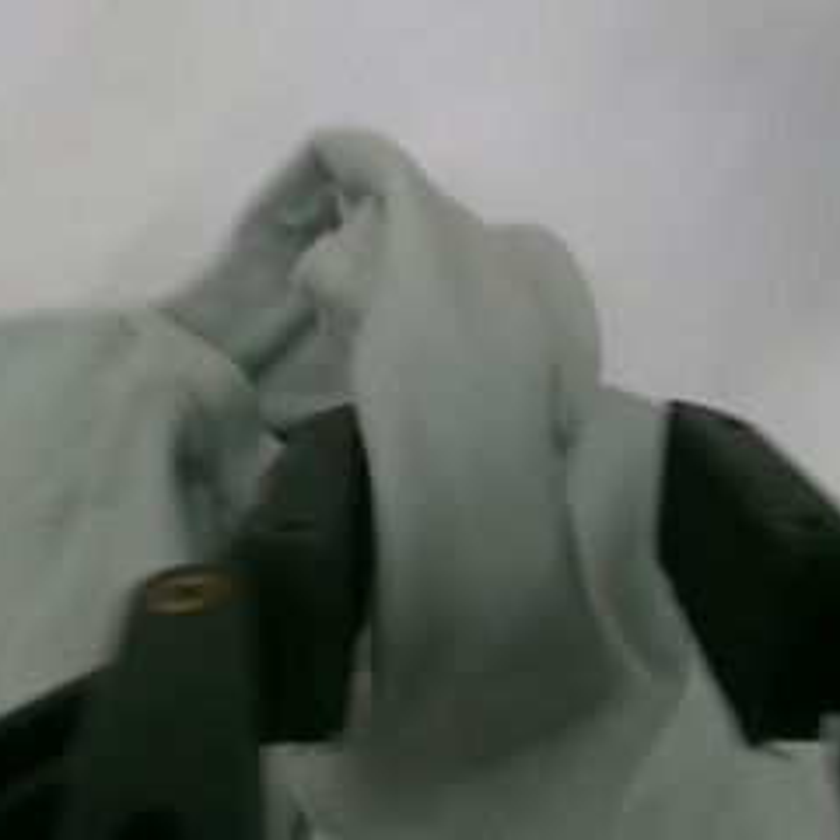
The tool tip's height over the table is 11 cm.
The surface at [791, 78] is 0 cm above the table.
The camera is 22 cm above the table.
